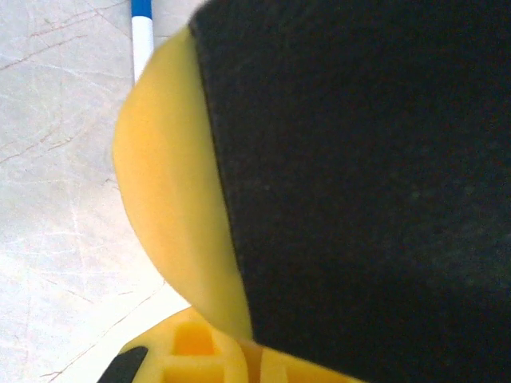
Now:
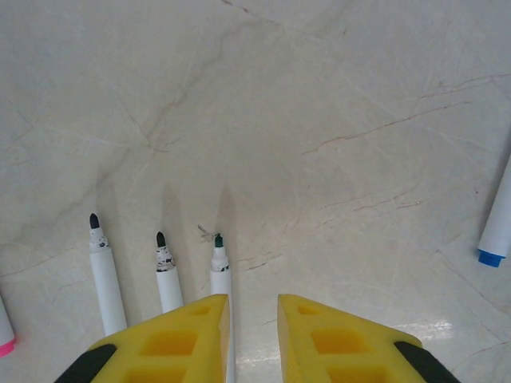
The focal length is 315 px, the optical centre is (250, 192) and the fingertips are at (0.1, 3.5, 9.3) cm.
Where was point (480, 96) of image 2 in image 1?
[91, 29]
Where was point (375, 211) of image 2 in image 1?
[25, 158]
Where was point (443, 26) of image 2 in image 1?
out of view
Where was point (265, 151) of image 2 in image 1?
out of view
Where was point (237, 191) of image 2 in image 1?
out of view
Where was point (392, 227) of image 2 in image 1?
[51, 169]
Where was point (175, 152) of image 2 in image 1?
out of view
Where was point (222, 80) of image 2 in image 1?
out of view
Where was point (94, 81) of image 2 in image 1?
out of view
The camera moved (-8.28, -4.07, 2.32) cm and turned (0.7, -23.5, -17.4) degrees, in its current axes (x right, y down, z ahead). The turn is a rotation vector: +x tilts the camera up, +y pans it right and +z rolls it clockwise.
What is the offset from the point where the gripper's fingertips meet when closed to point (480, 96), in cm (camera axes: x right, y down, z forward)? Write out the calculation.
Match in image 1: (91, 29)
Lens distortion: small
With the camera's turn undone = (91, 29) rotated by (-0.7, 23.5, 17.4) degrees = (279, 28)
Parallax in x = 279 − 480 = -201 px
Pixels from centre = 279 − 250 = 29 px
Depth = (focal length × move right − pixels from centre × move ahead) ÷ parallax = (315 × (-8.28) − 29 × 2.32) ÷ (-201) = (-2608.2 − 67.28) ÷ (-201) = -2675.48 ÷ (-201) = 13.3 cm
Right of the camera = (x − centre x) × depth ÷ focal length = (480 − 250) × 13.3 ÷ 315 = 9.7 cm
Down from the camera = (y − centre y) × depth ÷ focal length = (96 − 192) × 13.3 ÷ 315 = -4.1 cm
From the fingertips = (right, down, depth) − fingertips = (9.7, -4.1, 13.3) − (0.1, 3.5, 9.3) = (9.6, -7.6, 4.0) cm
Between the fingers? no
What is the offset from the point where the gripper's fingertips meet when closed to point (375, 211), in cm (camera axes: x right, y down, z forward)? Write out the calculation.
Match in image 1: (25, 158)
Lens distortion: small
With the camera's turn undone = (25, 158) rotated by (-0.7, 23.5, 17.4) degrees = (197, 130)
Parallax in x = 197 − 375 = -178 px
Pixels from centre = 197 − 250 = -53 px
Depth = (focal length × move right − pixels from centre × move ahead) ÷ parallax = (315 × (-8.28) − (-53) × 2.32) ÷ (-178) = (-2608.2 − (-122.96)) ÷ (-178) = -2485.24 ÷ (-178) = 14.0 cm
Right of the camera = (x − centre x) × depth ÷ focal length = (375 − 250) × 14.0 ÷ 315 = 5.6 cm
Down from the camera = (y − centre y) × depth ÷ focal length = (211 − 192) × 14.0 ÷ 315 = 0.8 cm
From the fingertips = (right, down, depth) − fingertips = (5.6, 0.8, 14.0) − (0.1, 3.5, 9.3) = (5.5, -2.7, 4.7) cm
Between the fingers? no
